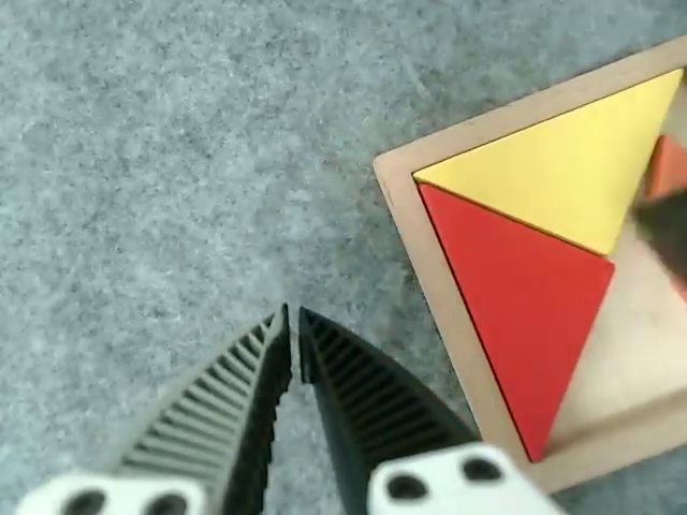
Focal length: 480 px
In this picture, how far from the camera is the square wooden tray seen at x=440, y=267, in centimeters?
16.2
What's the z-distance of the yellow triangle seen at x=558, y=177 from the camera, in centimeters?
16.3
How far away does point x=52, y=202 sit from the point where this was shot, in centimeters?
17.7
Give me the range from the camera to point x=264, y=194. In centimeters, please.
17.3
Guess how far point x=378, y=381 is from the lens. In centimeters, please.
10.1
